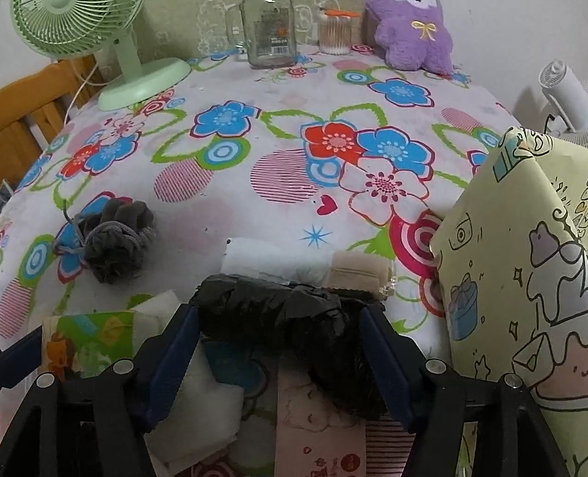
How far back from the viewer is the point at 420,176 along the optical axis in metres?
0.209

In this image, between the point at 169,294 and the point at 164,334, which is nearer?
the point at 164,334

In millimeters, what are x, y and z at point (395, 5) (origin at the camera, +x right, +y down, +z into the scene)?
(161, -355, 308)

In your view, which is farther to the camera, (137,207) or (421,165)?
(421,165)

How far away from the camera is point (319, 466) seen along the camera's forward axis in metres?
0.094

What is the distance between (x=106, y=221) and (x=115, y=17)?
11.58 inches

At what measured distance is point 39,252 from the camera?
0.182 m

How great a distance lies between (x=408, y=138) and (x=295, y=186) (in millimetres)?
125

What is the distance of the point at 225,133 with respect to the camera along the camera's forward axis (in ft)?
0.845

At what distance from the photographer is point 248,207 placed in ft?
0.645

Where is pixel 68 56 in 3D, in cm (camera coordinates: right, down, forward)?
(-30.4, -25.1, 23.9)

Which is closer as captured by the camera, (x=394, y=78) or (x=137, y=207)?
(x=137, y=207)

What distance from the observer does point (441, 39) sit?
319 millimetres

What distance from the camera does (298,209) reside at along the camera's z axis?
193 millimetres

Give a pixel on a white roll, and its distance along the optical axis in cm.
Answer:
[263,262], 15.2 cm

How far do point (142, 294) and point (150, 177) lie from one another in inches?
4.68

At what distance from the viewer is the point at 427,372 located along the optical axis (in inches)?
2.81

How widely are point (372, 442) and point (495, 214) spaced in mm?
113

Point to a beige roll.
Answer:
(360, 276)

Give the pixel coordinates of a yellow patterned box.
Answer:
(551, 313)

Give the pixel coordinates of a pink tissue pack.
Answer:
[318,438]
